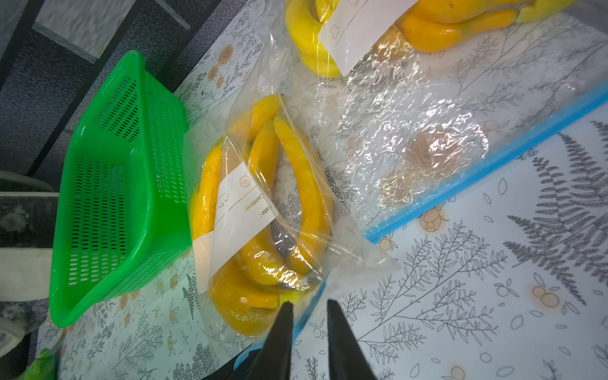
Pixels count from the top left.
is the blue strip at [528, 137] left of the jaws no
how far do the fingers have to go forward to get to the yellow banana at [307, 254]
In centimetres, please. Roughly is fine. 9 centimetres
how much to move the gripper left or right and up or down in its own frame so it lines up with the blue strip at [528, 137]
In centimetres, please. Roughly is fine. right: 17 centimetres and up: 5 centimetres
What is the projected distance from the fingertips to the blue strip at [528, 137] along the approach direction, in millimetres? 106 millimetres
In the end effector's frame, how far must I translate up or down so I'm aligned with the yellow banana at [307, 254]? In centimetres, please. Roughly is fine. down: 5 centimetres
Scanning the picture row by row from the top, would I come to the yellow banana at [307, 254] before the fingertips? yes
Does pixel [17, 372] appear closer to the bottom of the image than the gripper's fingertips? yes
